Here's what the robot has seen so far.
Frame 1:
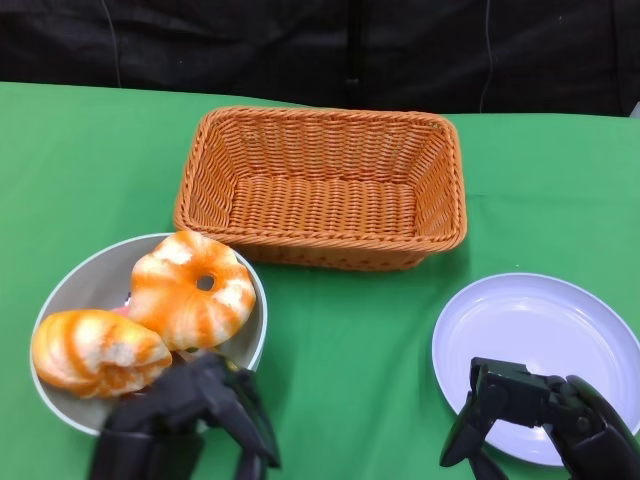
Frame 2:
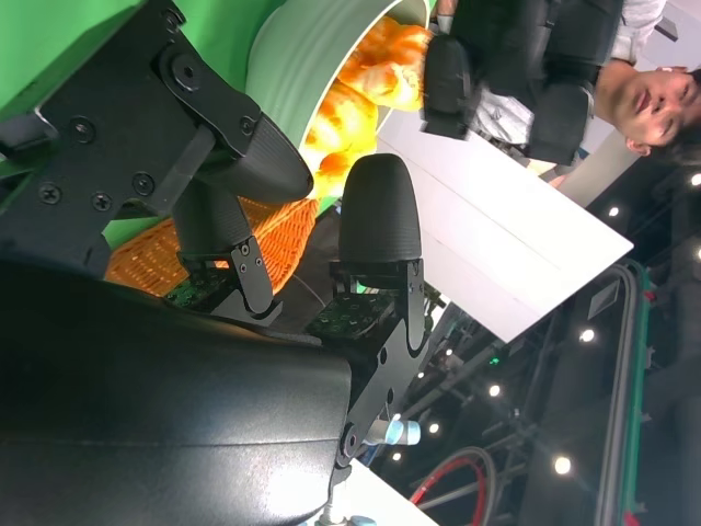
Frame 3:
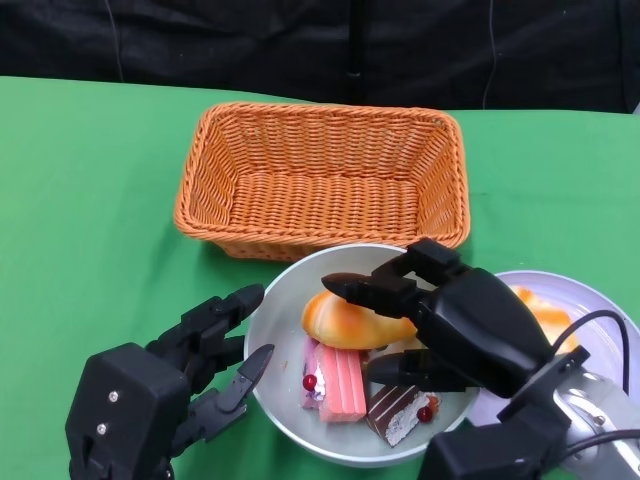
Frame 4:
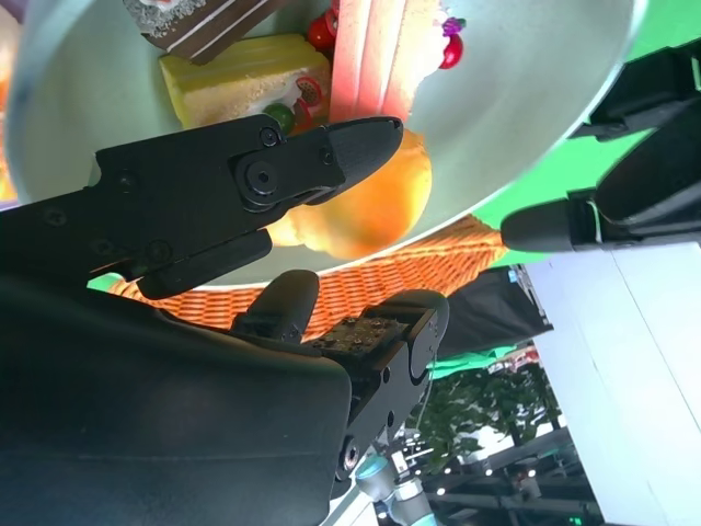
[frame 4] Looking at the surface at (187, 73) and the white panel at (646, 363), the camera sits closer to the surface at (187, 73).
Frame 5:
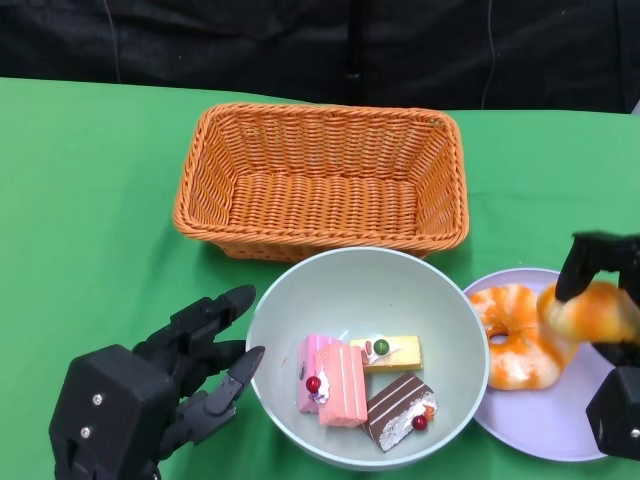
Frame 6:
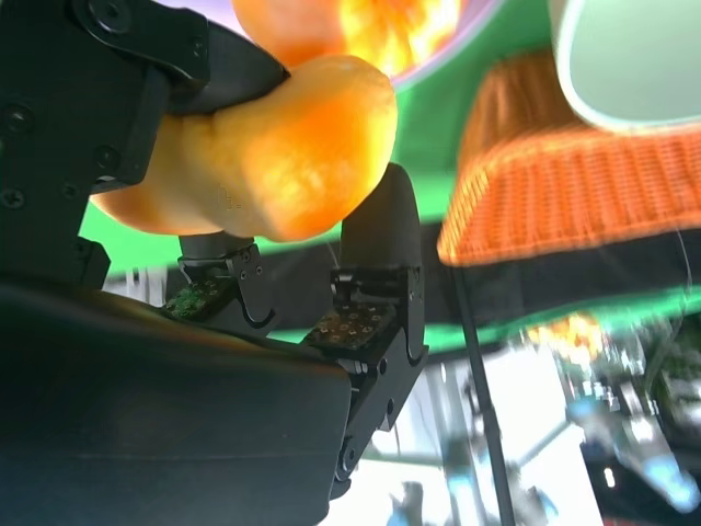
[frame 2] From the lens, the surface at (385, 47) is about 0.36 metres away.
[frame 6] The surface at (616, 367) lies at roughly 0.92 metres from the camera.
